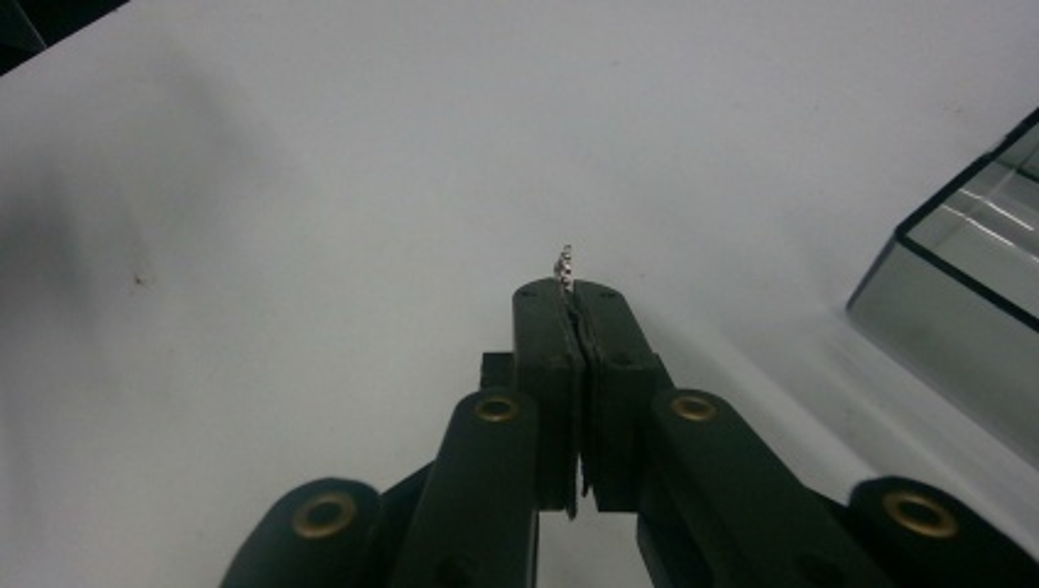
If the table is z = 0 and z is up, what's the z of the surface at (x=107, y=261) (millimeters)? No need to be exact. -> 0 mm
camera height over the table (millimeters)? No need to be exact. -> 138 mm
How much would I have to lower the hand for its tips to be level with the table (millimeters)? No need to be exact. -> 36 mm
